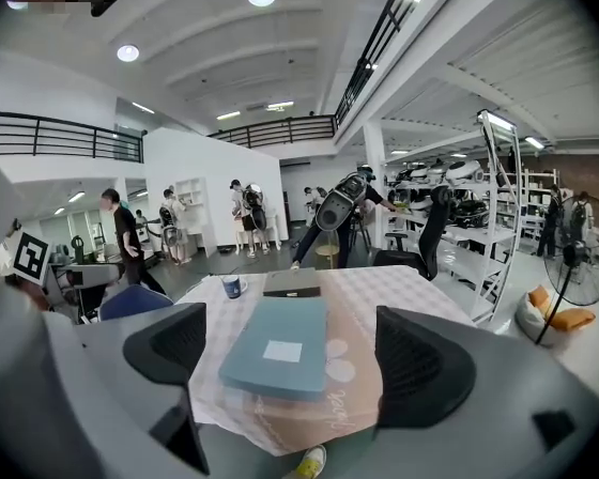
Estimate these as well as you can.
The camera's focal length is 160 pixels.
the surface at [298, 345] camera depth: 36 cm.
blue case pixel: [273, 349]
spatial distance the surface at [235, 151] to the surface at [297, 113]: 394 cm.
